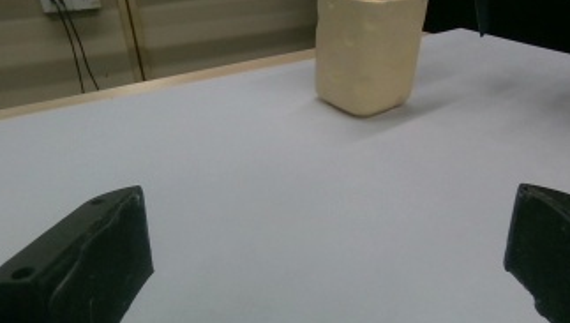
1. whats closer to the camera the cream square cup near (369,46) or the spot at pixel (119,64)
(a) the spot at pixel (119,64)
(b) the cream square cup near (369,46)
b
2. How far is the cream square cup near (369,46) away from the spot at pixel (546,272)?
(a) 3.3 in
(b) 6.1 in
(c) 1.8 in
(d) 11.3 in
d
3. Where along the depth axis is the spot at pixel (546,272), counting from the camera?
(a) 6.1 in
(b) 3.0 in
b
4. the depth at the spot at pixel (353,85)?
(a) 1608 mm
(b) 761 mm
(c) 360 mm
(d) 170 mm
c
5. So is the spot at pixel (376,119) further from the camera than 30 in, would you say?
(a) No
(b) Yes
a
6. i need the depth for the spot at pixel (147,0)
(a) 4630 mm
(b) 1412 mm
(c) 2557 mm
b
